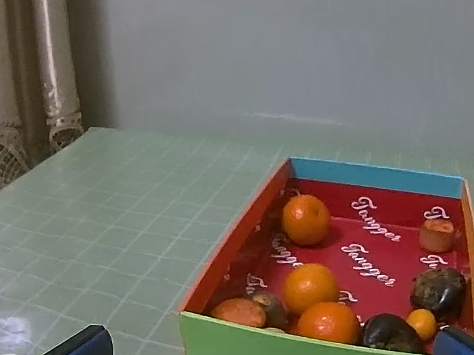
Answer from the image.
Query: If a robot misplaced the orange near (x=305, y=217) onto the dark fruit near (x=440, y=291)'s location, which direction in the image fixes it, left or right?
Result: Left.
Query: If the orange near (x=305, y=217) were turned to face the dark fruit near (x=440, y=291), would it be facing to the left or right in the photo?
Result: Right.
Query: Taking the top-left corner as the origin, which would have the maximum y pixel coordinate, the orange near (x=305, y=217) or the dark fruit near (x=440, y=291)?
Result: The dark fruit.
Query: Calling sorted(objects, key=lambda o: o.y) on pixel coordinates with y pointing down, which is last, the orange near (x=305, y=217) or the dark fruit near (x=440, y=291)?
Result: The dark fruit.
